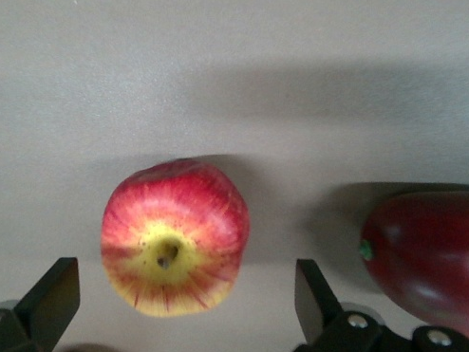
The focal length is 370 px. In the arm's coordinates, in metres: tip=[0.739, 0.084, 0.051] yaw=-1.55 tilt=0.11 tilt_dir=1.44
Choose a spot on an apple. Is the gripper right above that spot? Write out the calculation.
Apple: at (173, 235)
Going straight down, the gripper lands at: (186, 278)
Offset right in the image ≈ -0.004 m
Offset up in the image ≈ 0.023 m
Image right, in the arm's axes = (cos(yaw), sin(yaw)) = (cos(-1.55), sin(-1.55)) = (0.021, -1.000)
Image up, in the arm's axes = (-sin(yaw), cos(yaw)) = (1.000, 0.021)
Move = offset right × image right + offset up × image up = -0.004 × (0.021, -1.000) + 0.023 × (1.000, 0.021) = (0.023, 0.004) m
Target = tip + move = (0.739, 0.084) + (0.023, 0.004) = (0.762, 0.088) m
Distance to move = √(0.023² + 0.004²) = 0.023 m
Lined up (within 0.02 m)? 0.023 ≥ 0.02, so no
